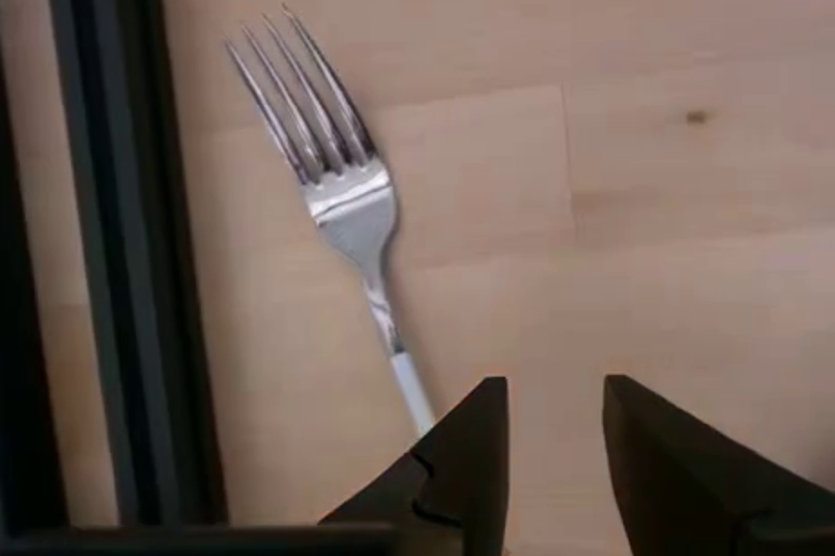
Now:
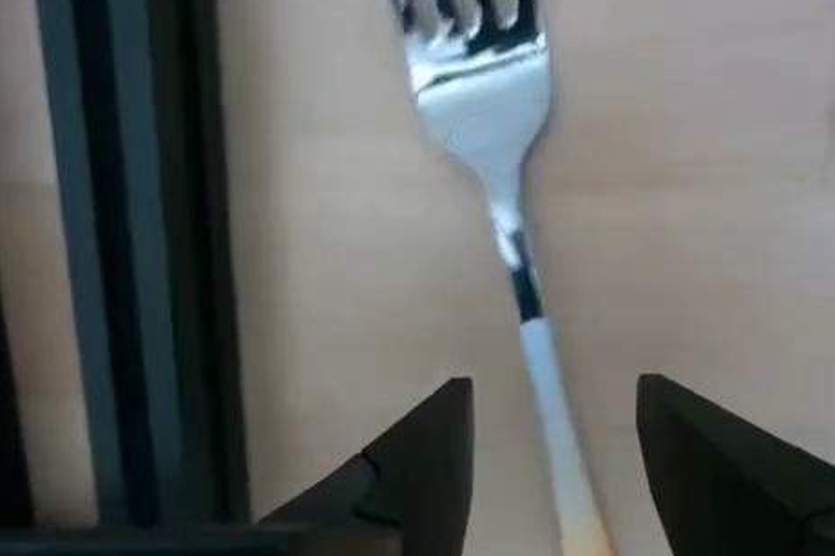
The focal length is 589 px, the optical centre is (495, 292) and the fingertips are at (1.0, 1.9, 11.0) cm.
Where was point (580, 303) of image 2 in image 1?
[432, 342]
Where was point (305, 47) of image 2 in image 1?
[241, 199]
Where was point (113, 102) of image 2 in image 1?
[121, 243]
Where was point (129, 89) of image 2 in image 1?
[131, 234]
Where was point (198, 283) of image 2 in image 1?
[180, 356]
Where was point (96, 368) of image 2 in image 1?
[116, 419]
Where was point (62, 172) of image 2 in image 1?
[91, 292]
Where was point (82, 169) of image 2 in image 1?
[104, 286]
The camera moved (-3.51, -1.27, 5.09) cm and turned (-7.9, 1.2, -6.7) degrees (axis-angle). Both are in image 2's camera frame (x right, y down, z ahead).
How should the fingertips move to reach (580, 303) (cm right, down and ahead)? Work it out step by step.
Match in image 1: (432, 342)
Lens distortion: small
With the camera's turn undone = (432, 342) rotated by (7.9, -1.2, 6.7) degrees = (419, 252)
Disparity in x = 419 - 580 = -161 px
Pixels from centre = 419 - 495 = -76 px
Depth = (focal length * move right - pixels from centre * move ahead) / disparity = (589 * (-3.51) - (-76) * 5.09) / (-161) = (-2067.39 - (-386.84)) / (-161) = -1680.55 / (-161) = 10.4 cm
Right of the camera = (x - centre x) * depth / focal length = (580 - 495) * 10.4 / 589 = 1.5 cm
Down from the camera = (y - centre y) * depth / focal length = (303 - 292) * 10.4 / 589 = 0.2 cm
From the fingertips = (right, down, depth) - fingertips = (1.5, 0.2, 10.4) - (1.0, 1.9, 11.0) = (0.5, -1.7, -0.6) cm
Between the fingers? maybe
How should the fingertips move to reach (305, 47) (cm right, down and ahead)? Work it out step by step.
Match in image 1: (241, 199)
Lens distortion: small
With the camera's turn undone = (241, 199) rotated by (7.9, -1.2, 6.7) degrees = (235, 81)
Disparity in x = 235 - 305 = -70 px
Pixels from centre = 235 - 495 = -260 px
Depth = (focal length * move right - pixels from centre * move ahead) / disparity = (589 * (-3.51) - (-260) * 5.09) / (-70) = (-2067.39 - (-1323.4)) / (-70) = -743.99 / (-70) = 10.6 cm
Right of the camera = (x - centre x) * depth / focal length = (305 - 495) * 10.6 / 589 = -3.4 cm
Down from the camera = (y - centre y) * depth / focal length = (47 - 292) * 10.6 / 589 = -4.4 cm
From the fingertips = (right, down, depth) - fingertips = (-3.4, -4.4, 10.6) - (1.0, 1.9, 11.0) = (-4.4, -6.3, -0.4) cm
Between the fingers? no
